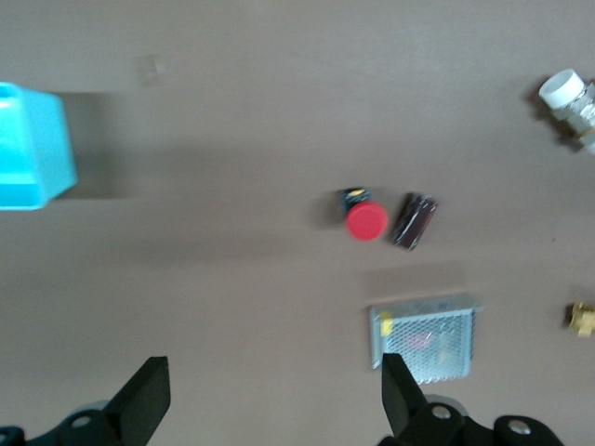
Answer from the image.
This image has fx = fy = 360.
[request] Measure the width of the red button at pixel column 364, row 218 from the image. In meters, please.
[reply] Approximately 0.041 meters.
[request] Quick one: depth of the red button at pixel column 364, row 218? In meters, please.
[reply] Maybe 0.342 meters.
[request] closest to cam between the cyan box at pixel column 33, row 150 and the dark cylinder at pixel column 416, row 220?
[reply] Going with the cyan box.
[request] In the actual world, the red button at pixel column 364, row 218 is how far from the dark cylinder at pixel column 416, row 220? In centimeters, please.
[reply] Just about 9.0 centimeters.
